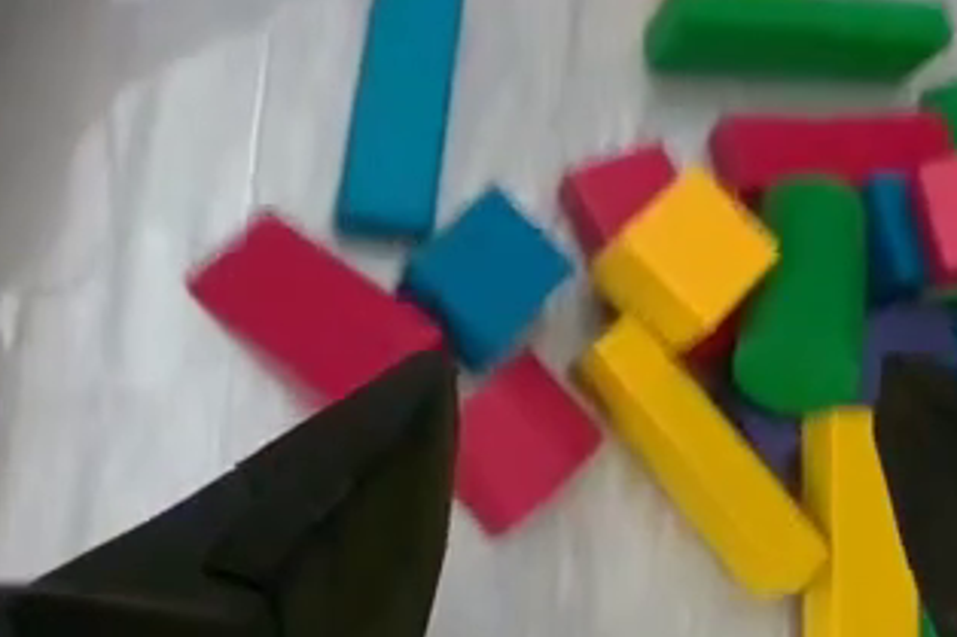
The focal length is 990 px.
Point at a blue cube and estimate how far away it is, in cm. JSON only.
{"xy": [489, 266], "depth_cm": 23.5}
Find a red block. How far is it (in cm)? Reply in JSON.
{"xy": [312, 306], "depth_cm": 23.5}
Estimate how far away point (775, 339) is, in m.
0.239
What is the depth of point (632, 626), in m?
0.244
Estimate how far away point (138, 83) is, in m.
0.257
